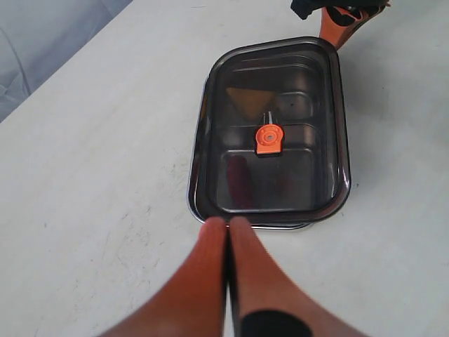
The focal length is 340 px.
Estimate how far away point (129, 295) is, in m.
0.411
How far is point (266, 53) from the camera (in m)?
0.430
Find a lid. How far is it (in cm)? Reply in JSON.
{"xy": [270, 163], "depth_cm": 43.3}
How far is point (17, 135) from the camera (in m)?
0.581
